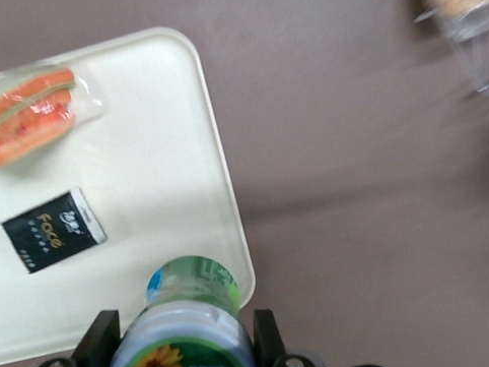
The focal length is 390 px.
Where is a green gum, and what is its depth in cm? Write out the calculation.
Location: (182, 353)
Opposite edges: (120, 345), (251, 345)
Apparent size = 251 - 120 = 131 px
True size ≈ 4.7 cm
Distance from the camera = focal length × true size / apparent size = 390 × 4.7 / 131 = 14.0 cm
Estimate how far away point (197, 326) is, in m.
0.14
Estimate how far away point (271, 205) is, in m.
0.37
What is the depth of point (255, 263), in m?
0.38
